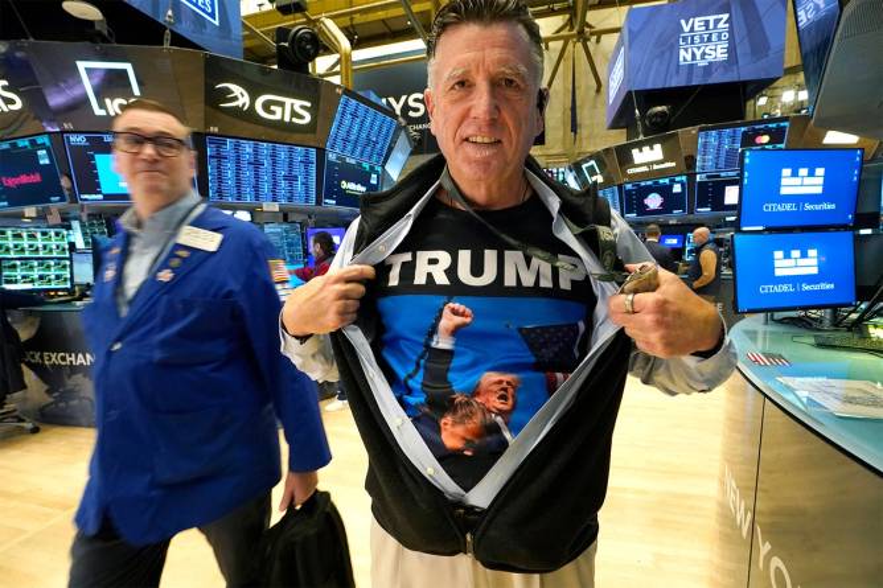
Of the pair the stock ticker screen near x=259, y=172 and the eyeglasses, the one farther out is the stock ticker screen.
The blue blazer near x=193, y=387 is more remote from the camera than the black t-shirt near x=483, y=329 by 204 millimeters.
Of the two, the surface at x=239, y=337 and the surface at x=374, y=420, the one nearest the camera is the surface at x=374, y=420.
